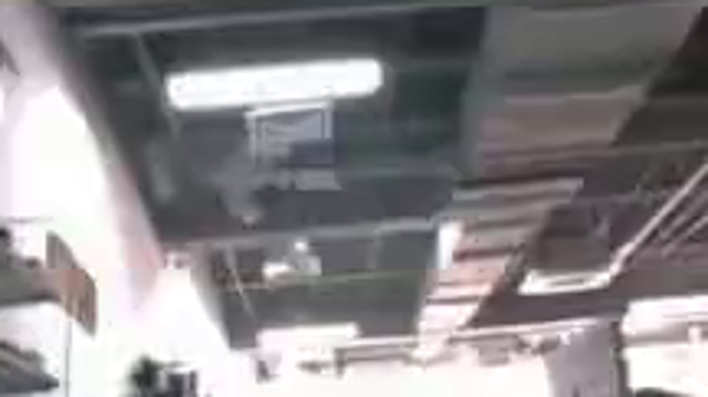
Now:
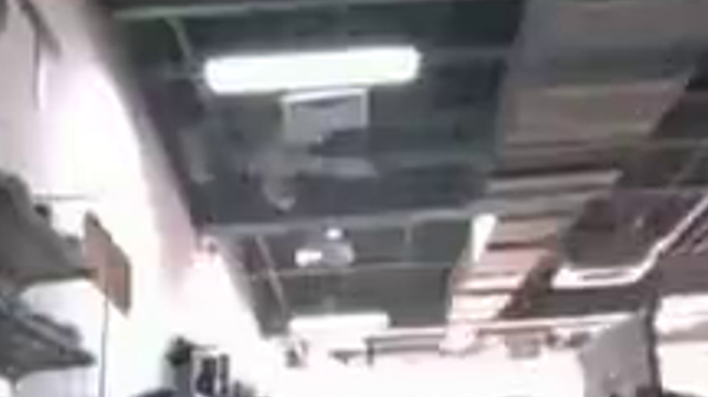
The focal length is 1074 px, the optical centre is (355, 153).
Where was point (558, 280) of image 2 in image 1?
[526, 287]
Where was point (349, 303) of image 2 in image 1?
[317, 315]
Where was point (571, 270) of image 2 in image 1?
[539, 277]
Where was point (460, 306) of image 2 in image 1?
[429, 315]
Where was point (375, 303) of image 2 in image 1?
[343, 314]
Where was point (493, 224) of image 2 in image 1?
[459, 233]
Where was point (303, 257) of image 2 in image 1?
[270, 270]
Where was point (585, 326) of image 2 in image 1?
[553, 331]
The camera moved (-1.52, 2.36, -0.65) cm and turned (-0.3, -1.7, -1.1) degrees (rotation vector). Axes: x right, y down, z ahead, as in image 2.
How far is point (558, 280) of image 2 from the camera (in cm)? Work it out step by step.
Match in image 1: (526, 287)
Lens distortion: small
Without the rotation = (526, 287) rotated by (0.3, 1.7, 1.1) degrees = (556, 286)
Disparity in y = 286 - 280 = 6 px, too small to triangulate
Depth ≈ 463.6 cm
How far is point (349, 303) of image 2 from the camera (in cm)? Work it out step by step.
Match in image 1: (317, 315)
Lens distortion: small
Without the rotation = (317, 315) rotated by (0.3, 1.7, 1.1) degrees = (346, 309)
Disparity in y = 309 - 303 = 6 px, too small to triangulate
Depth ≈ 460.1 cm
